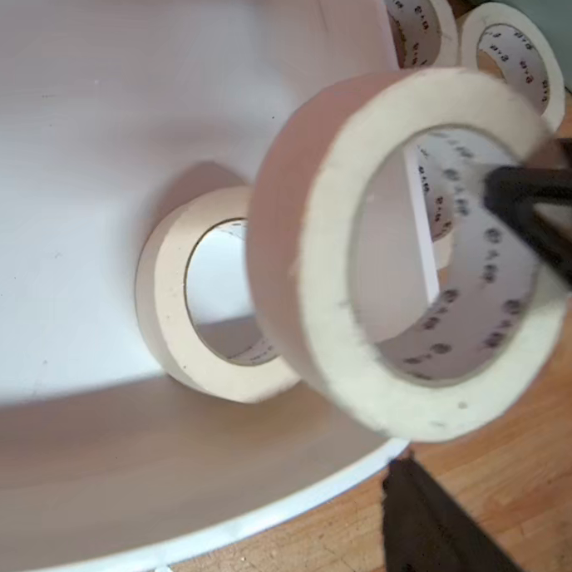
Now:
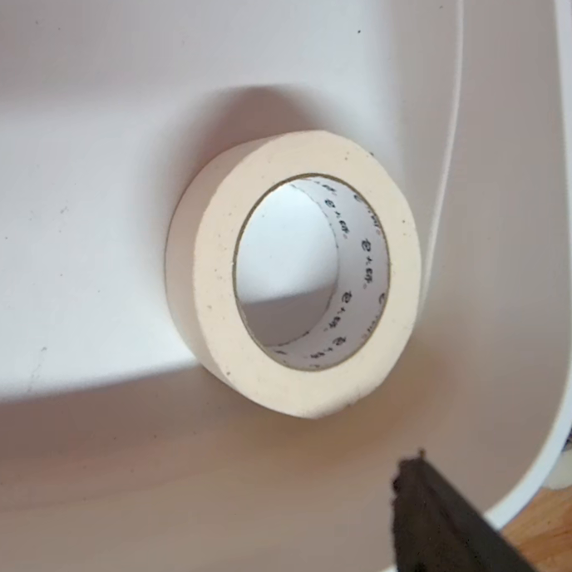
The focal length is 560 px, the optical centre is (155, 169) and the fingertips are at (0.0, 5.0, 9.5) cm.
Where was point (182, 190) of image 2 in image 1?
[145, 240]
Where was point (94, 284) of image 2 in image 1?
[82, 313]
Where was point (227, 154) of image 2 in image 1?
[174, 211]
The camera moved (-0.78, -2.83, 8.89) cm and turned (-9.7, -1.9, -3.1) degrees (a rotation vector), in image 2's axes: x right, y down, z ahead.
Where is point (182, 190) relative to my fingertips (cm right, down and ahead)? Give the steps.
In image 1: (145, 240)
Lens distortion: small, but non-square pixels can throw off triangulation
Estimated depth: about 26.5 cm
Right of the camera = (x - centre x) * depth / focal length = (182 - 155) * 26.5 / 560 = 1.3 cm
Down from the camera = (y - centre y) * depth / focal length = (190 - 169) * 26.5 / 560 = 1.0 cm
Offset = (right, down, depth) - fingertips = (1.3, 1.0, 26.5) - (0.0, 5.0, 9.5) = (1.3, -4.0, 17.0) cm
Between the fingers? no
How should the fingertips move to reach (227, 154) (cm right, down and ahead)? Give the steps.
In image 1: (174, 211)
Lens distortion: small, but non-square pixels can throw off triangulation
Estimated depth: about 25.7 cm
Right of the camera = (x - centre x) * depth / focal length = (227 - 155) * 25.7 / 560 = 3.3 cm
Down from the camera = (y - centre y) * depth / focal length = (154 - 169) * 25.7 / 560 = -0.7 cm
Offset = (right, down, depth) - fingertips = (3.3, -0.7, 25.7) - (0.0, 5.0, 9.5) = (3.3, -5.7, 16.2) cm
Between the fingers? no
